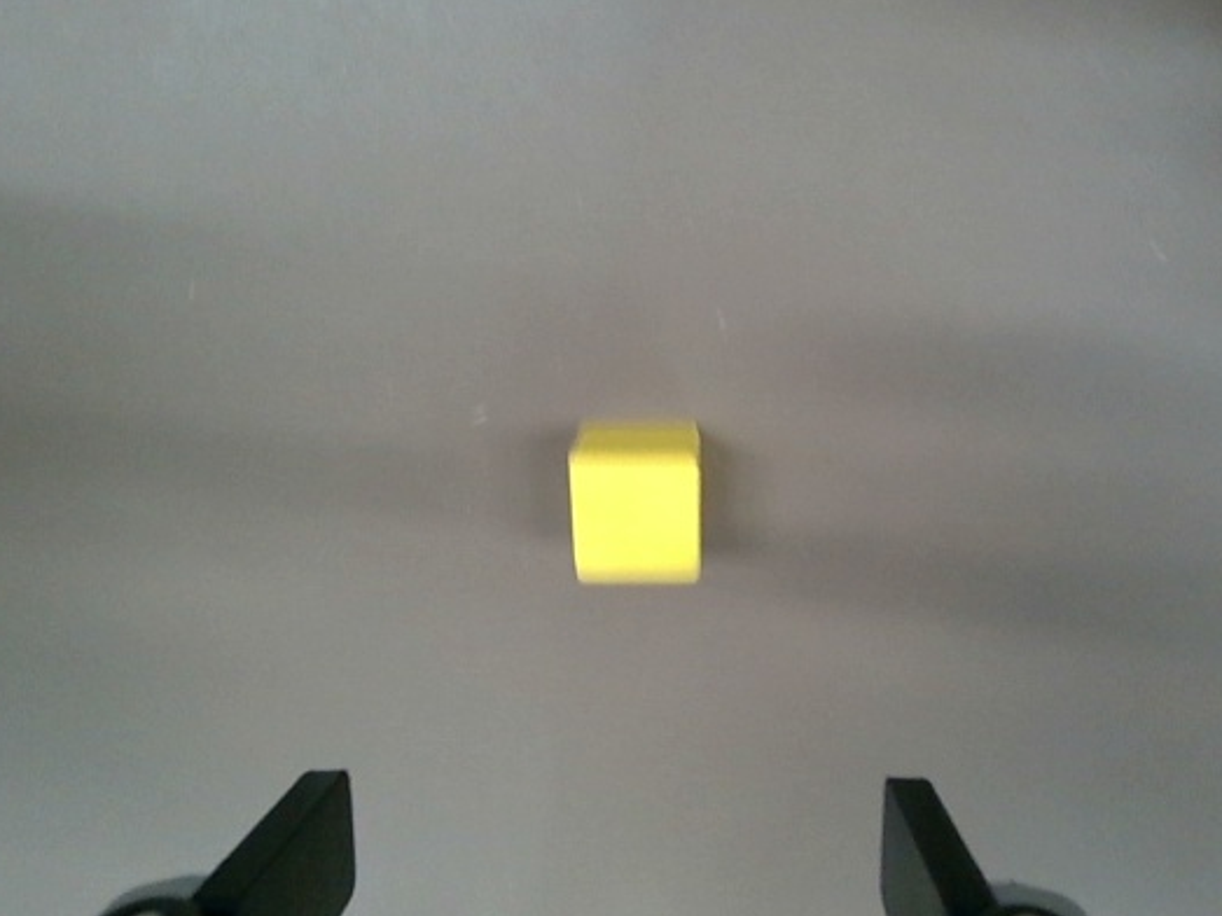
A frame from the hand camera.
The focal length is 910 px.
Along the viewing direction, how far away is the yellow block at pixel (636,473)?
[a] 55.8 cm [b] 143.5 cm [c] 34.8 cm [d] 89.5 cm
[c]
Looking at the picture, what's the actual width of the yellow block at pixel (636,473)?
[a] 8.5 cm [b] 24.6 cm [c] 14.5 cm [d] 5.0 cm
[d]
